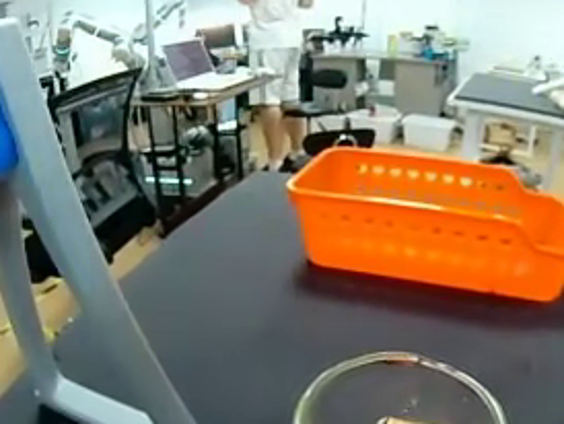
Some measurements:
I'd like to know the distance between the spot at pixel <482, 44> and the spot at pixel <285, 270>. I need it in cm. Somewhere around 497.2 centimeters.
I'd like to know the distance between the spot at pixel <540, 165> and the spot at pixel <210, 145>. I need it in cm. Somewhere around 244.2 centimeters.
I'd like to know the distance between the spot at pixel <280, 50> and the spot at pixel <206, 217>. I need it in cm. Somewhere around 187.4 centimeters.
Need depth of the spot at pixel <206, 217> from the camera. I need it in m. The camera is 0.587 meters from the spot at pixel <206, 217>.
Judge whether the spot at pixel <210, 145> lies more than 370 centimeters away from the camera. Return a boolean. false
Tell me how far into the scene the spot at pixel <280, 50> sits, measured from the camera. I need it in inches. Somewhere near 88.3 inches.
